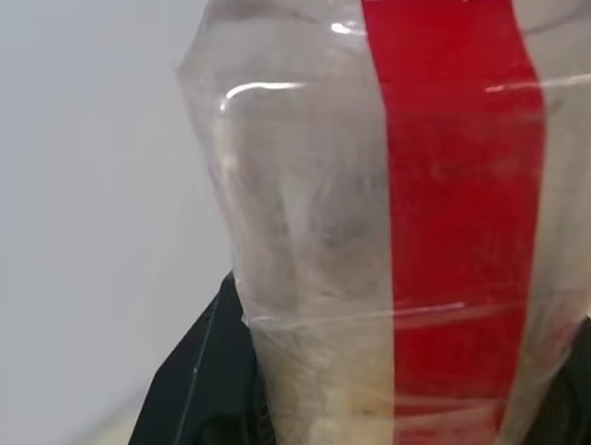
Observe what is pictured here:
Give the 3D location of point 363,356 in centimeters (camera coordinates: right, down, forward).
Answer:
(0.8, 1.5, 6.0)

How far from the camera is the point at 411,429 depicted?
63 millimetres

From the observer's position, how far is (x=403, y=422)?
6.2 cm

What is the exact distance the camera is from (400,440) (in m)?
0.064

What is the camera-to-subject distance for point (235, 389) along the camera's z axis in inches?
2.41

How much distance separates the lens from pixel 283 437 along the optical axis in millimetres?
71

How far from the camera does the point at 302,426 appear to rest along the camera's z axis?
68mm

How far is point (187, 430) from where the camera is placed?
0.058 meters

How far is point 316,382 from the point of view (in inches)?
2.51

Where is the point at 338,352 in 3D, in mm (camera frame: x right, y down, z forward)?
(5, 15, 61)

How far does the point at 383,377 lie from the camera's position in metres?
0.060

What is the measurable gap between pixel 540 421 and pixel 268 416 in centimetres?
3.5

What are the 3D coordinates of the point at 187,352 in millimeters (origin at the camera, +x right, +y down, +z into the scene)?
(-13, 16, 67)
